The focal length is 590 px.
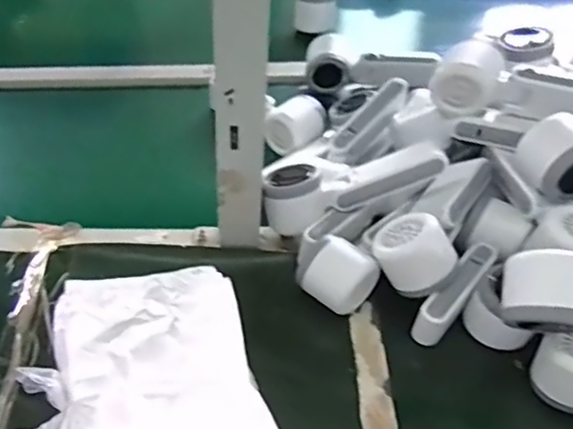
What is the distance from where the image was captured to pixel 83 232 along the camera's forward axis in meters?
0.61

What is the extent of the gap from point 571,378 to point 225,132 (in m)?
0.33

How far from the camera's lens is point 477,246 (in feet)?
1.84

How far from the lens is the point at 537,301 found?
1.547 feet

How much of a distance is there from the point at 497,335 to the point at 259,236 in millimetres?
233

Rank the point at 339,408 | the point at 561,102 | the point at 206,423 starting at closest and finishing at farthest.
the point at 206,423 < the point at 339,408 < the point at 561,102

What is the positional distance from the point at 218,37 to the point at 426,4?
795 mm

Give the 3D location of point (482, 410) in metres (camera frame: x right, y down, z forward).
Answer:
(0.160, 0.164, 0.504)

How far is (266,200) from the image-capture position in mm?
584

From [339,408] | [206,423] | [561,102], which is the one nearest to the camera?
[206,423]

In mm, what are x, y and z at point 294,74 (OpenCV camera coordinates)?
(6, -192, 862)

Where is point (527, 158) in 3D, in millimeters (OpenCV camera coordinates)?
(204, -45, 565)

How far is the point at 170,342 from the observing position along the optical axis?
1.462 feet

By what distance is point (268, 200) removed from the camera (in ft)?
1.91

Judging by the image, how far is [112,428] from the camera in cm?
37.8

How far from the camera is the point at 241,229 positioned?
579mm

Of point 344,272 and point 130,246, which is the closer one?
point 344,272

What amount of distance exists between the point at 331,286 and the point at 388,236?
65 mm

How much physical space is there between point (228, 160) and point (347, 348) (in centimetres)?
19.5

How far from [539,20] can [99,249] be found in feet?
3.08

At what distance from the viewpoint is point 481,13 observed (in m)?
1.16

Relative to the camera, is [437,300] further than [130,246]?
No
